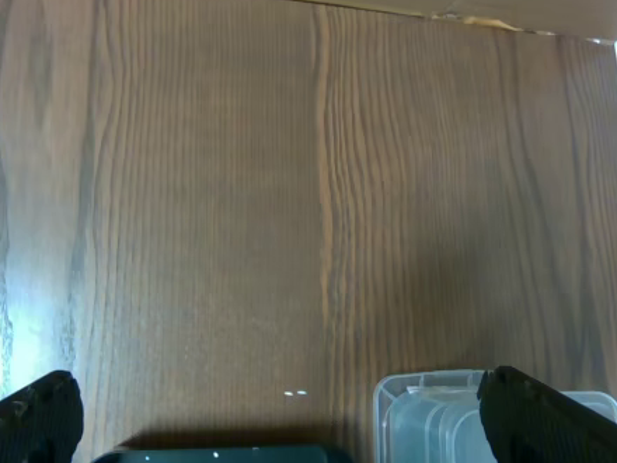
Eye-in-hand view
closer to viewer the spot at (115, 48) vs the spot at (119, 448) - the spot at (119, 448)
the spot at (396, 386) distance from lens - 38 centimetres
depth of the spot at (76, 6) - 37 centimetres
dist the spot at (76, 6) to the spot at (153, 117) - 12 centimetres
